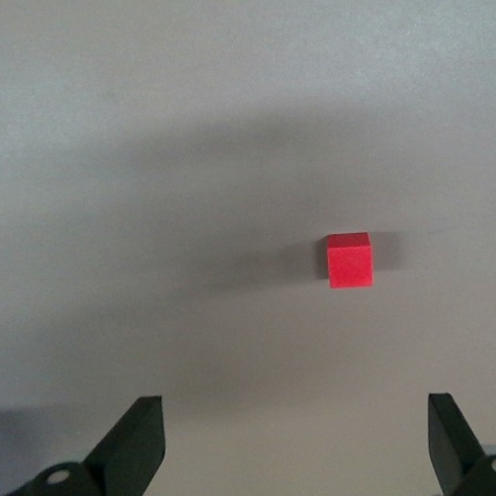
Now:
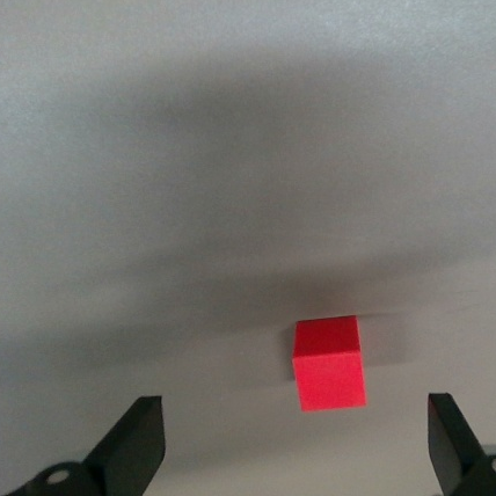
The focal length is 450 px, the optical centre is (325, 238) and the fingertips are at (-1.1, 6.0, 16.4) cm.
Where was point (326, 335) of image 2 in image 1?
[347, 238]
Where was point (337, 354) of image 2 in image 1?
[356, 247]
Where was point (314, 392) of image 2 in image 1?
[339, 273]
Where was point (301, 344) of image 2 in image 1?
[332, 242]
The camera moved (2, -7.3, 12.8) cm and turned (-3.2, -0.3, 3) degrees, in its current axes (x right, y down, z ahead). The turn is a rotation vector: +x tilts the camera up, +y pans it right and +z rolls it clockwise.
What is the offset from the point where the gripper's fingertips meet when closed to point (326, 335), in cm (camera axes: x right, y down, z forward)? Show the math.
Match in image 1: (347, 238)
Lens distortion: small
Without the rotation = (347, 238) rotated by (3.2, 0.3, -3) degrees = (349, 212)
Shift in y = 212 − 335 = -123 px
Pixels from centre = 212 − 238 = -26 px
Depth = (focal length × move down − pixels from centre × move ahead) / shift = (450 × (-7.3) − (-26) × 12.8) / (-123) = (-3285 − (-332.8)) / (-123) = -2952.2 / (-123) = 24.0 cm
Right of the camera = (x − centre x) × depth / focal length = (326 − 325) × 24.0 / 450 = 0.1 cm
Down from the camera = (y − centre y) × depth / focal length = (335 − 238) × 24.0 / 450 = 5.2 cm
Offset = (right, down, depth) − fingertips = (0.1, 5.2, 24.0) − (-1.1, 6.0, 16.4) = (1.2, -0.8, 7.6) cm
Is that point where the fingertips would close? no
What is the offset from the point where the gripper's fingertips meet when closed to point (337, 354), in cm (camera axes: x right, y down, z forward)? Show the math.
Match in image 1: (356, 247)
Lens distortion: small
Without the rotation = (356, 247) rotated by (3.2, 0.3, -3) degrees = (358, 220)
Shift in y = 220 − 354 = -134 px
Pixels from centre = 220 − 238 = -18 px
Depth = (focal length × move down − pixels from centre × move ahead) / shift = (450 × (-7.3) − (-18) × 12.8) / (-134) = (-3285 − (-230.4)) / (-134) = -3054.6 / (-134) = 22.8 cm
Right of the camera = (x − centre x) × depth / focal length = (337 − 325) × 22.8 / 450 = 0.6 cm
Down from the camera = (y − centre y) × depth / focal length = (354 − 238) × 22.8 / 450 = 5.9 cm
Offset = (right, down, depth) − fingertips = (0.6, 5.9, 22.8) − (-1.1, 6.0, 16.4) = (1.7, -0.1, 6.4) cm
Is that point where the fingertips would close? no
